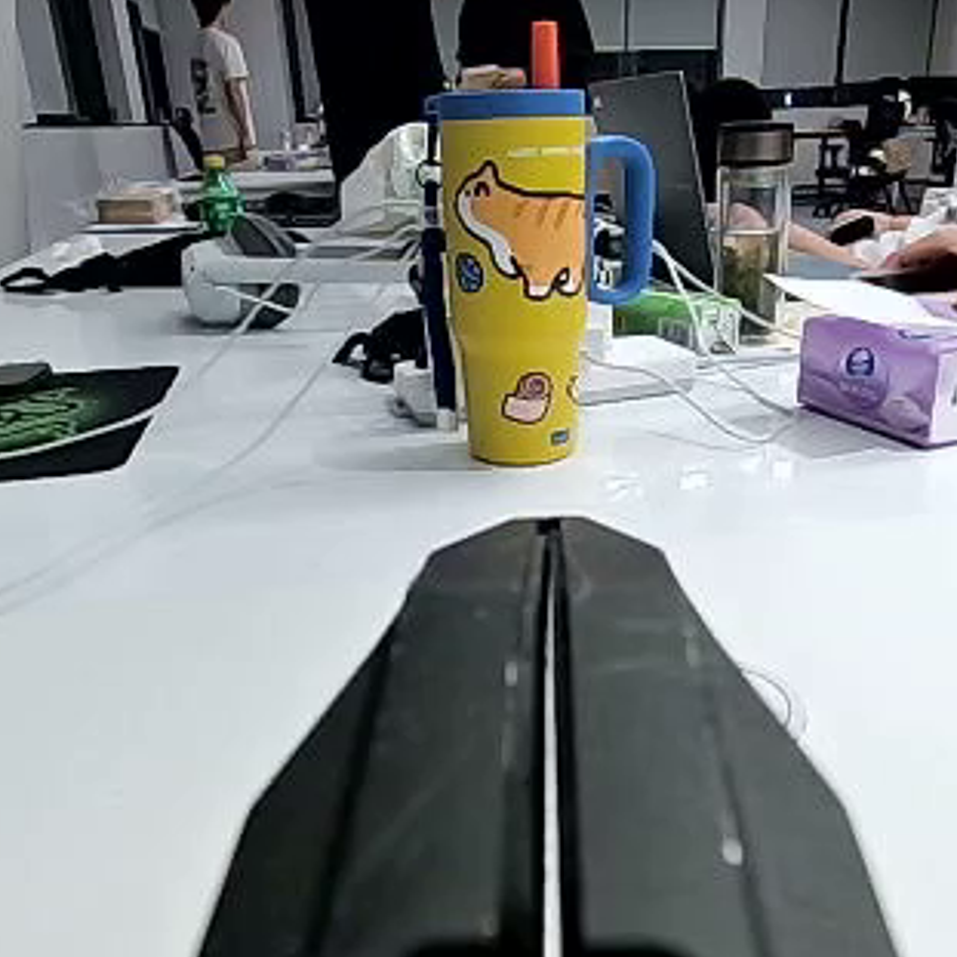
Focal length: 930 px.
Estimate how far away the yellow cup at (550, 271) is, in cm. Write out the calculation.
True size ≈ 20.7 cm
Edges: (540, 91), (562, 456)
Size in the image = √((562 − 540)² + (456 − 91)²) = 366 px
Distance = focal length × true size ÷ size in the image = 930 × 20.7 ÷ 366 = 52.6 cm
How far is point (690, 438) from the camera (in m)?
0.60
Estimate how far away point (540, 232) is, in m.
0.51
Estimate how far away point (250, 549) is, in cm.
45.9
